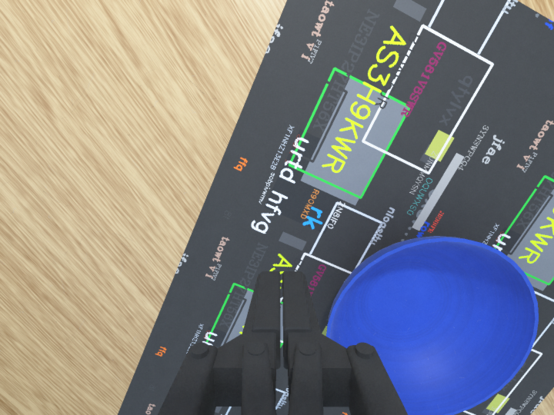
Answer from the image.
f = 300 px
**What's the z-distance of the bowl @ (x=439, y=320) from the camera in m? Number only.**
0.30

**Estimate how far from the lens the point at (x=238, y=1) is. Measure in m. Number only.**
0.23

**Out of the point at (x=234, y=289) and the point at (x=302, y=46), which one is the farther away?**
point at (x=234, y=289)

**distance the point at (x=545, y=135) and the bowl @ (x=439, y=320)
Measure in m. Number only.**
0.20

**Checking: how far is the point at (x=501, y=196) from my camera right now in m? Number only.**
0.28

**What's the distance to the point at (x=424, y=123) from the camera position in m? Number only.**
0.26

